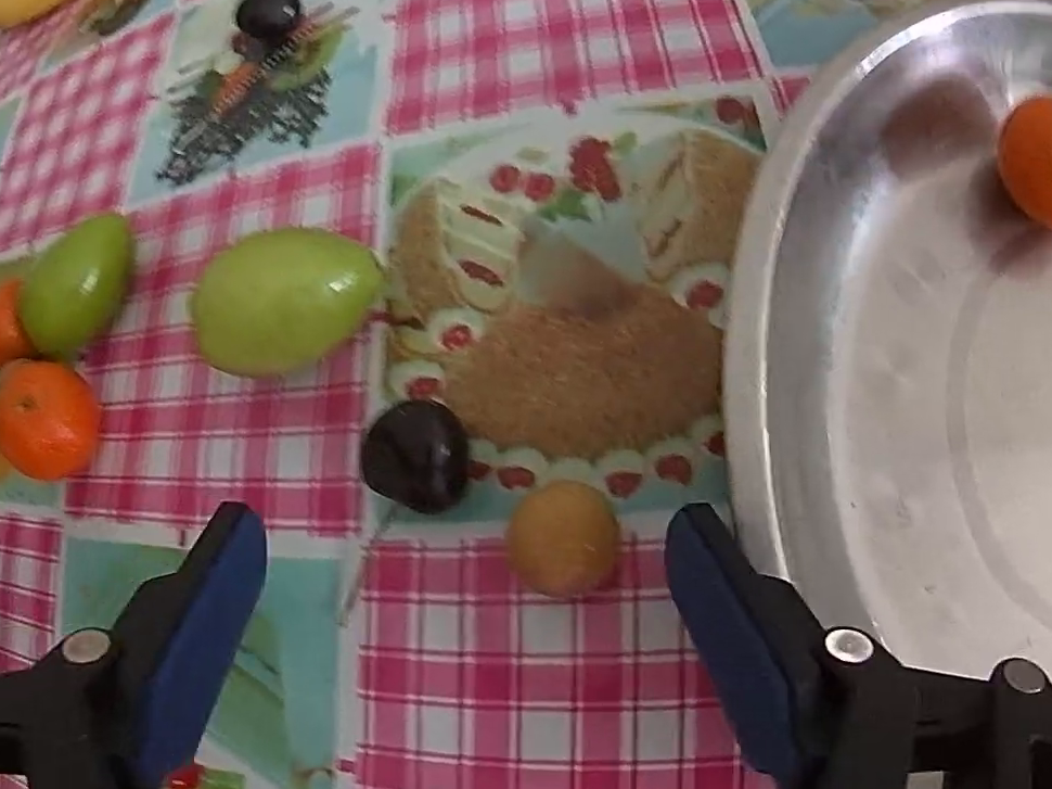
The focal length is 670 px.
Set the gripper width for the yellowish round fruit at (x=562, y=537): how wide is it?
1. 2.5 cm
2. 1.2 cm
1
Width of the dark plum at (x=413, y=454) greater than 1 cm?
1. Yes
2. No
1
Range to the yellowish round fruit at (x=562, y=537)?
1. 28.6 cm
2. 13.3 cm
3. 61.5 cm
2
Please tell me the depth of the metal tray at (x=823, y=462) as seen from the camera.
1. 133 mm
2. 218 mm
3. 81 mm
1
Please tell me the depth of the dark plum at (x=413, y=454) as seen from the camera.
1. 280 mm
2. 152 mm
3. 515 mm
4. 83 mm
2
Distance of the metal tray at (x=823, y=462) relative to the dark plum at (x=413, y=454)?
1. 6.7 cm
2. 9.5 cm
2
